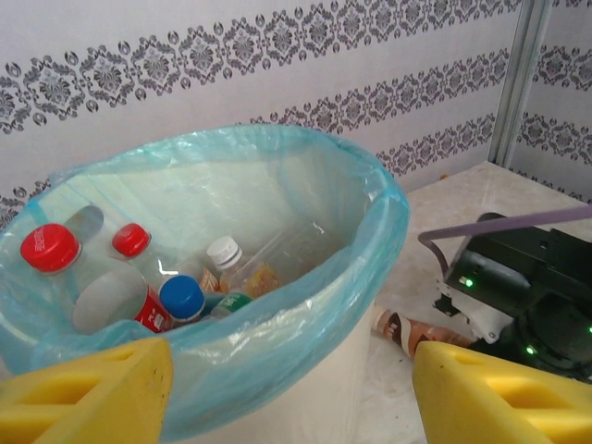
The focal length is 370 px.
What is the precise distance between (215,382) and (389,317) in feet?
1.158

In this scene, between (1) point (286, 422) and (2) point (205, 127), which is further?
(2) point (205, 127)

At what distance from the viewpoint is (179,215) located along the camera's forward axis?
384 millimetres

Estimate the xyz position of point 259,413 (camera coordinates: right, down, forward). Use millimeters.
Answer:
(-16, 98, 189)

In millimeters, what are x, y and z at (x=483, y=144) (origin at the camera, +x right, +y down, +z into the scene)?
(448, -186, 836)

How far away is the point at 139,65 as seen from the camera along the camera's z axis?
45.0cm

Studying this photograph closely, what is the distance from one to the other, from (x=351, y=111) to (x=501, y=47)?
0.360 metres

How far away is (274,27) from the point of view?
50.2 cm

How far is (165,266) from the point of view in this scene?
37.1 cm

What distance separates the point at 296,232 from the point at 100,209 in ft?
0.615

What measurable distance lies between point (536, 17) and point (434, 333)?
2.139 ft

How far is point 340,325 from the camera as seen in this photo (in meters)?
0.176

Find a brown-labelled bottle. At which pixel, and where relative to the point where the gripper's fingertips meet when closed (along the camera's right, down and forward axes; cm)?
(414, 331), offset (14.9, 9.3, 34.0)

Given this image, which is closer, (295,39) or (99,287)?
(99,287)

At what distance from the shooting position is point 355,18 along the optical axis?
1.801 feet

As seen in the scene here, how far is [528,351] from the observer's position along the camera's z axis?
11.11 inches

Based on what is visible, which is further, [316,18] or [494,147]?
[494,147]

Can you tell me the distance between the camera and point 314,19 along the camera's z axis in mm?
522
